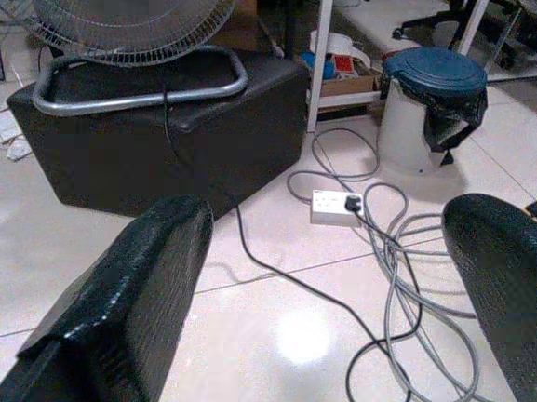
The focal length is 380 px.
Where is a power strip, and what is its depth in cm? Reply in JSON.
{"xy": [328, 206], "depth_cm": 99.2}
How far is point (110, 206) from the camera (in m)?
0.947
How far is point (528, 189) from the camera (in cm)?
116.5
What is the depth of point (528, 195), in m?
1.144
